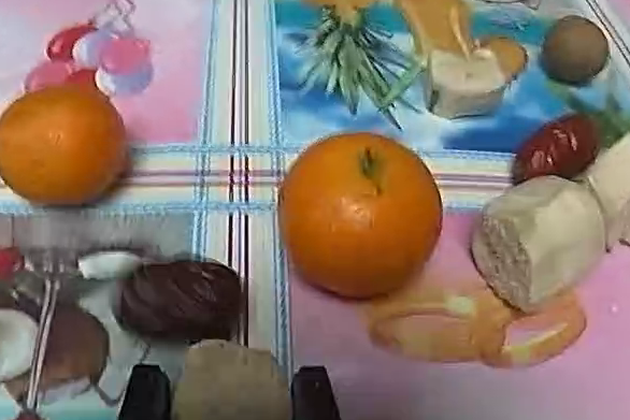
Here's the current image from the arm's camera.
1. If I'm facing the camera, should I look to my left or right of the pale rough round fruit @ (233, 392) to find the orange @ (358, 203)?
left
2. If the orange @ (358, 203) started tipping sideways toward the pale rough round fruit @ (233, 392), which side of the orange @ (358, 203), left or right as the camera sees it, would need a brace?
left
